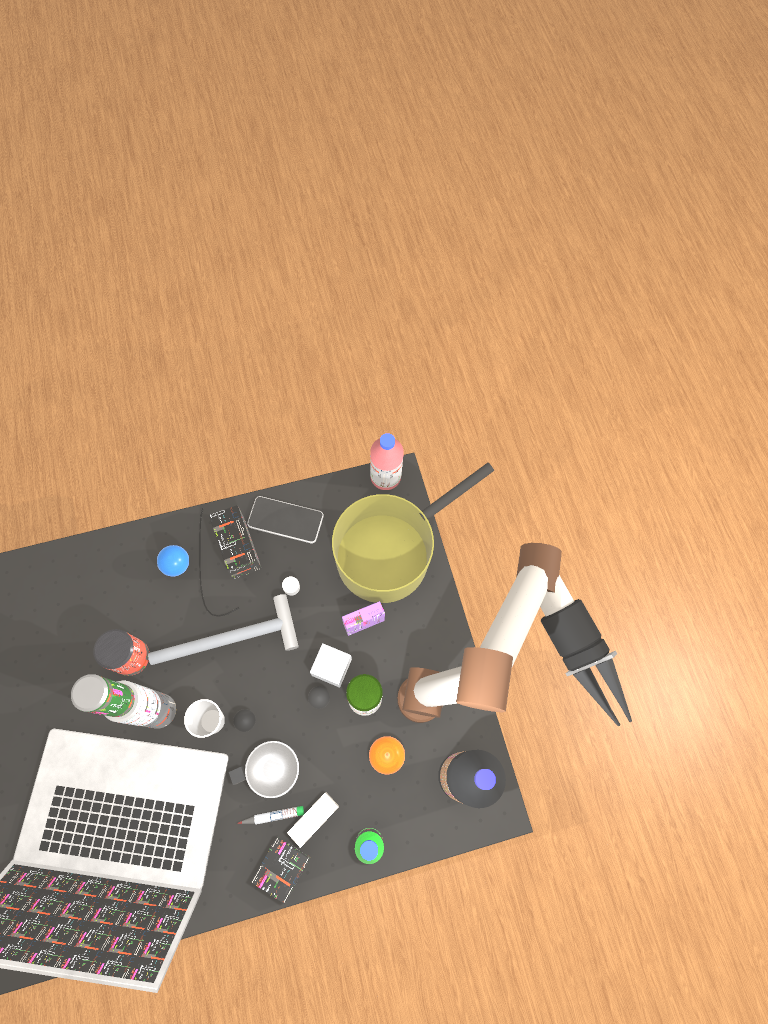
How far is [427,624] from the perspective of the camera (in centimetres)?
145.5

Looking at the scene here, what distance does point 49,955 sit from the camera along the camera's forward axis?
1098 millimetres

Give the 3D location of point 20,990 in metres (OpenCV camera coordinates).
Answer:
(-0.987, 1.299, 1.930)

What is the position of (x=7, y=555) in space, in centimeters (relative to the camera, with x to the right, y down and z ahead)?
(-78.9, 9.1, 149.0)

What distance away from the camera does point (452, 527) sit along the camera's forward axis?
7.863 ft

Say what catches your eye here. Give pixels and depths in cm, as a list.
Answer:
- box (280, 869): 127.3 cm

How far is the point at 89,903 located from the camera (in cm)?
120.9

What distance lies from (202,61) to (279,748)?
3041mm

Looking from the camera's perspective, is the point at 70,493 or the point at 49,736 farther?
the point at 70,493

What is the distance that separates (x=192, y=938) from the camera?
197.8 centimetres

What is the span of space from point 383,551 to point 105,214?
2.129 meters

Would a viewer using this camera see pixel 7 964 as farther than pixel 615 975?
No

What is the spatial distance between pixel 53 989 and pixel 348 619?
1.477m

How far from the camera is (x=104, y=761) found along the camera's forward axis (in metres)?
1.345

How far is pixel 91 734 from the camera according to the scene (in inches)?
53.64

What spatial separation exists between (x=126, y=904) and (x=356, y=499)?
86.1cm

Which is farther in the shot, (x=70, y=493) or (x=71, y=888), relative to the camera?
(x=70, y=493)

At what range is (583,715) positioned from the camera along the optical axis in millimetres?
2196
